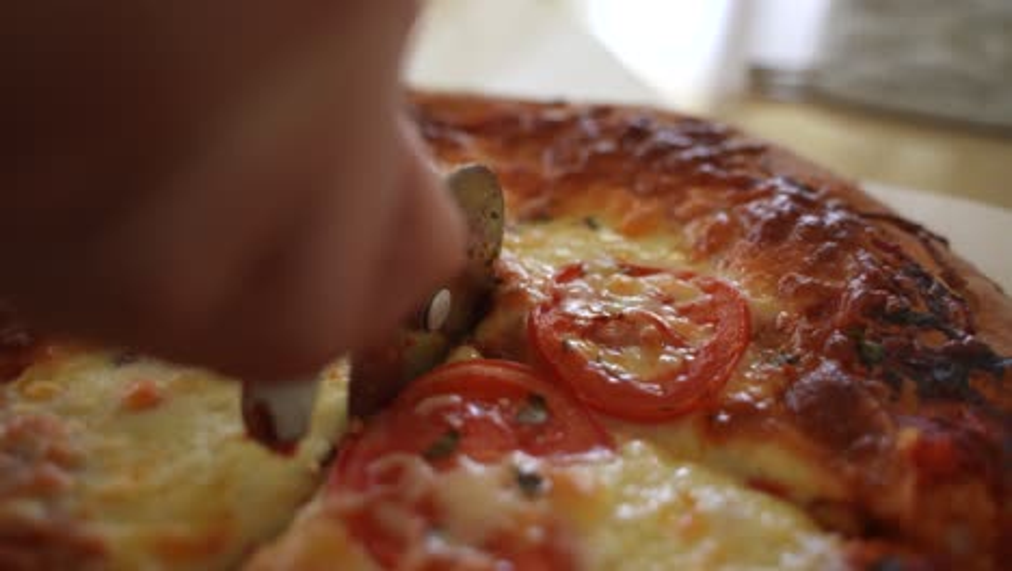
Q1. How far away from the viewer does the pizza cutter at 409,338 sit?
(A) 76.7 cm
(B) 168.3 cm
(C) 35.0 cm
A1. C

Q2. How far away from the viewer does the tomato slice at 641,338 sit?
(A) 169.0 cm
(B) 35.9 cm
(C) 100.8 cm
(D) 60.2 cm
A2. B

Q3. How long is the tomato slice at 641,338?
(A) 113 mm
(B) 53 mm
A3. B

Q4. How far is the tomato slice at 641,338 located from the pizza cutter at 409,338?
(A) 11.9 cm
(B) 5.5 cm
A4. B

